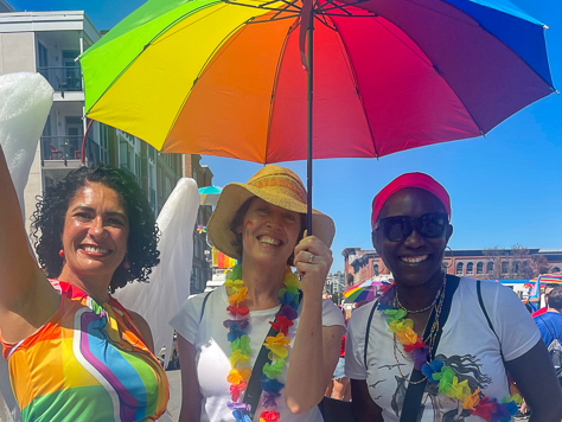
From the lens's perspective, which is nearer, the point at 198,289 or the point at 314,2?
the point at 314,2

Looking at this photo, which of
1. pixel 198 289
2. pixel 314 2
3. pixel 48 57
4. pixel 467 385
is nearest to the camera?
pixel 467 385

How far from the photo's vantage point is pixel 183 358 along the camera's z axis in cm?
208

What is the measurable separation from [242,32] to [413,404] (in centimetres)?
180

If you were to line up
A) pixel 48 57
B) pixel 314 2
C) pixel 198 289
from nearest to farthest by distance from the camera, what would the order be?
pixel 314 2
pixel 48 57
pixel 198 289

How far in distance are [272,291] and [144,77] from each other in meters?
1.16

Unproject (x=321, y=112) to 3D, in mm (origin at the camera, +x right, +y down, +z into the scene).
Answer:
(218, -531, 2844)

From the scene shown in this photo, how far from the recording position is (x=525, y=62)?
7.60ft

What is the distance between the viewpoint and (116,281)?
228 centimetres

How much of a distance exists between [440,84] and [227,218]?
1256 millimetres

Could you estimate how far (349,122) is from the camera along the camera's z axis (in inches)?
113

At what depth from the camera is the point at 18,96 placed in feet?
5.72

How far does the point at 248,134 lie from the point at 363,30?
79cm

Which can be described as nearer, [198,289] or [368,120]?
[368,120]

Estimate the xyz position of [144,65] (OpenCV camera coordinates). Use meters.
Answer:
(-0.63, -0.67, 2.40)

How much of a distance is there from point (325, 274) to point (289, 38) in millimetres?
1361

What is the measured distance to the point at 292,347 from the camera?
6.44 feet

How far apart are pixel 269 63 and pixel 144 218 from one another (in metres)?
1.03

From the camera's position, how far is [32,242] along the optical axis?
2.21 meters

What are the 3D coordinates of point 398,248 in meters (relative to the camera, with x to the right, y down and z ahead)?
(0.45, 0.14, 2.08)

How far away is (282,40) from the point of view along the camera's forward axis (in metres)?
2.62

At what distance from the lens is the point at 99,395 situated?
63.4 inches

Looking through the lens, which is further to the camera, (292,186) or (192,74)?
(192,74)
